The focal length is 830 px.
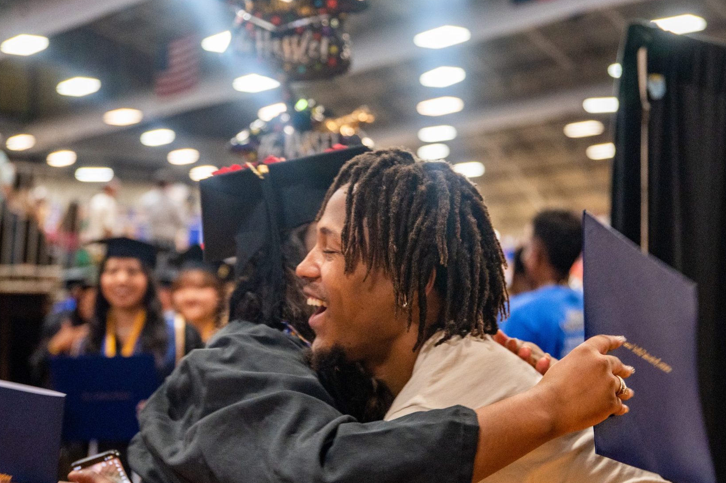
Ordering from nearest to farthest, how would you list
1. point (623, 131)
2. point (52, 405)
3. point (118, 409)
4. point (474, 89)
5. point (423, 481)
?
point (423, 481) < point (52, 405) < point (623, 131) < point (118, 409) < point (474, 89)

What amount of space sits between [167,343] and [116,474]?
268cm

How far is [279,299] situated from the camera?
6.19 ft

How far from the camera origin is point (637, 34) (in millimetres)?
2505

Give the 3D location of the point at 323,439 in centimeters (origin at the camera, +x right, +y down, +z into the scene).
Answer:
(-6, 31, 131)

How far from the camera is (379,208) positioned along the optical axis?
1640 millimetres

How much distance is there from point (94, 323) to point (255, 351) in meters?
3.27

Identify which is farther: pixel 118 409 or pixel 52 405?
pixel 118 409

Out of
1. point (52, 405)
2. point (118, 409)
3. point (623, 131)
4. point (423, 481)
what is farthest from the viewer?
point (118, 409)

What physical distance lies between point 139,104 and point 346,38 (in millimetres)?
12460

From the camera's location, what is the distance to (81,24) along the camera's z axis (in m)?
11.1

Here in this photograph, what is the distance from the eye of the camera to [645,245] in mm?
2441

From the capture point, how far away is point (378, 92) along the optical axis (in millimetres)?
15890

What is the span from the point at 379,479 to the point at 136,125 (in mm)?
17138

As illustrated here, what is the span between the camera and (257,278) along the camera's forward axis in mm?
1953

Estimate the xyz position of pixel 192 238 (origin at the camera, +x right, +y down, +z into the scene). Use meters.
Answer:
(-1.41, -0.02, 6.91)

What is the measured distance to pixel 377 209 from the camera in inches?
64.7

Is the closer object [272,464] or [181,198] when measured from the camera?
[272,464]

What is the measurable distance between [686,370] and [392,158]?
2.56 ft

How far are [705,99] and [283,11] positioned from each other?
1466mm

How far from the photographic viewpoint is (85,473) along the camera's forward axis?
1.68 metres

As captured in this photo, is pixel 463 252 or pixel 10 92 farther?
pixel 10 92

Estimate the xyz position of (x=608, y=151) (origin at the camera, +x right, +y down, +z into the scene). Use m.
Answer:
(5.66, -2.07, 19.22)
